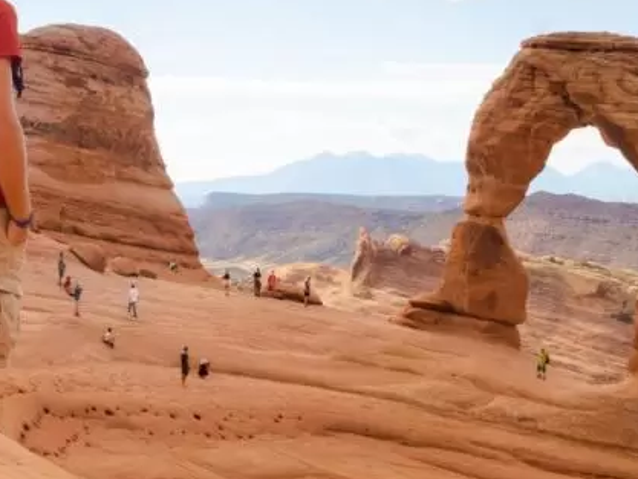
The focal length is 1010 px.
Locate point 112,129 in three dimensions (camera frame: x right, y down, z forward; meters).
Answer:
(-8.39, -4.44, 40.69)

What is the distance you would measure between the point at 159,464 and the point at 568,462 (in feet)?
25.2

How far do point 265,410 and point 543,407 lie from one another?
17.9ft

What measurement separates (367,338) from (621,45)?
8658 millimetres

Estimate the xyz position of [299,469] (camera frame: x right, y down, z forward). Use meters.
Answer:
(-0.33, 3.74, 16.30)

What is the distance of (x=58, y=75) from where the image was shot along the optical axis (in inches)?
1576

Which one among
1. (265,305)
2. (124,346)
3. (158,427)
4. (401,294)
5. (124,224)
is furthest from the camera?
(401,294)

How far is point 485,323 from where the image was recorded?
2550 cm

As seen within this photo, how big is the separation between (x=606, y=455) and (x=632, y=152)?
7385 mm

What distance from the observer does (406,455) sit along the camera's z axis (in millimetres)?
17851

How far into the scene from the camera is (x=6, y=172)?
3444 millimetres

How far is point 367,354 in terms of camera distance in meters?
21.9

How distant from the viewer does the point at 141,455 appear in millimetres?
15424

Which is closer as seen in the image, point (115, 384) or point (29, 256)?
point (115, 384)

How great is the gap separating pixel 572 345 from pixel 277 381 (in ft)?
80.2

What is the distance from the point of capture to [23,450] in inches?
455

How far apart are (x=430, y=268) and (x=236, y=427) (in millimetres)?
37388

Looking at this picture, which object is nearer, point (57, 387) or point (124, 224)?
point (57, 387)

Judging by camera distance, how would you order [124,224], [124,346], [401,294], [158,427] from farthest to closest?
[401,294] > [124,224] > [124,346] > [158,427]

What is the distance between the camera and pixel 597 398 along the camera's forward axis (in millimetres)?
19861

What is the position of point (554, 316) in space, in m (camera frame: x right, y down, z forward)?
(10.74, 3.54, 46.67)

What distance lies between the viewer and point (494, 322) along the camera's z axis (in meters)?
25.6

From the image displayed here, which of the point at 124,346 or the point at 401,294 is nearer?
the point at 124,346
